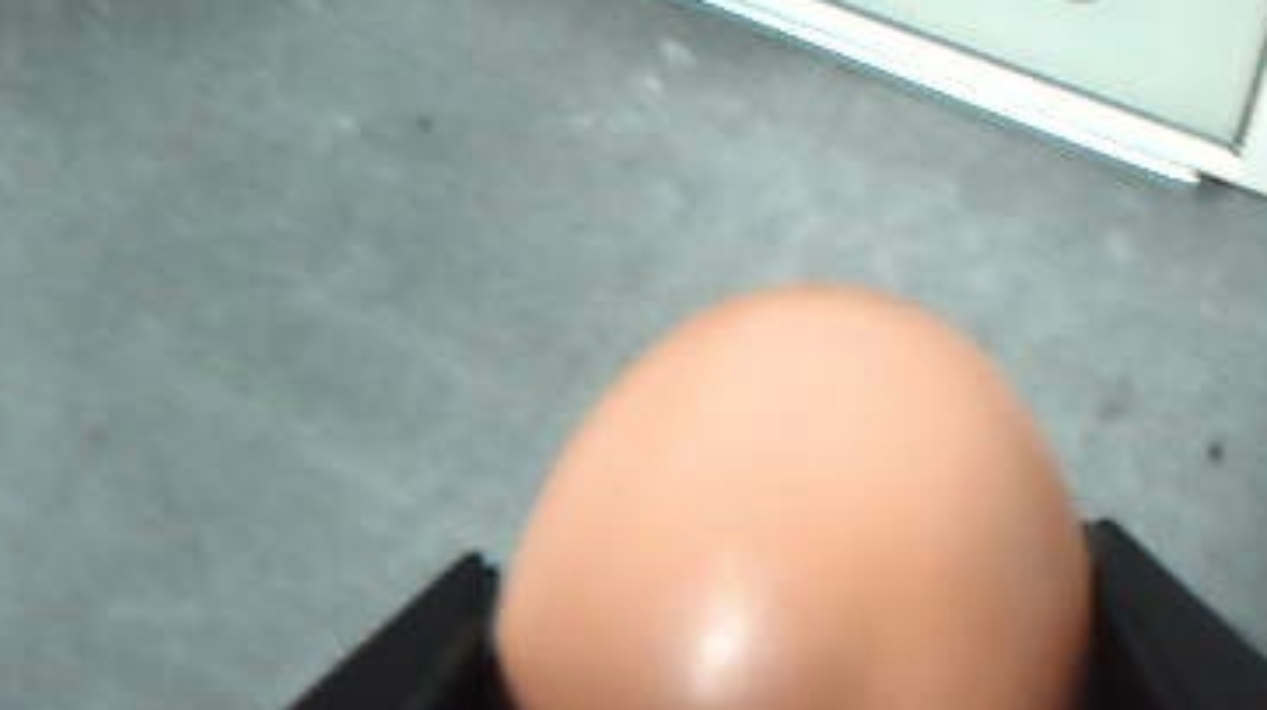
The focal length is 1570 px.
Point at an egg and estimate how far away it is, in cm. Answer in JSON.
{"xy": [796, 603], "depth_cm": 9.3}
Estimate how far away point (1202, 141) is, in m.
0.350
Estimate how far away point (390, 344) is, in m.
0.389
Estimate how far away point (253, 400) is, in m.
0.386
